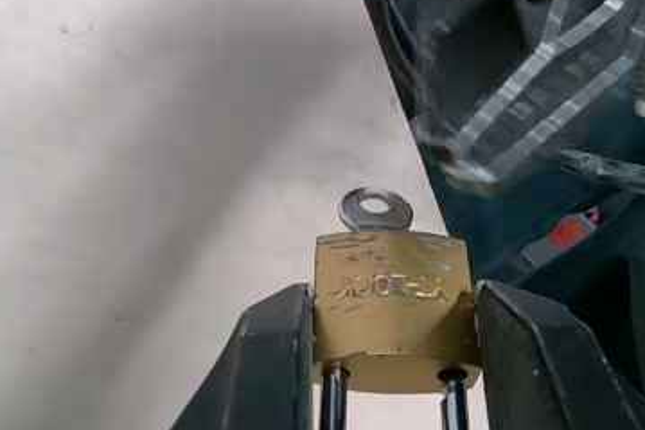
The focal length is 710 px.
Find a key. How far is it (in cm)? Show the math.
Pixel: (376, 207)
Endpoints: (338, 209), (412, 209)
Size in the image = 412 - 338 = 74 px
Actual size ~ 1.2 cm
Depth = focal length * actual size / size in the image = 710 * 1.2 / 74 = 11.5 cm
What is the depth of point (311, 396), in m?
0.075
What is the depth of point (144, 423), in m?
0.148
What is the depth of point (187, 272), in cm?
18.0
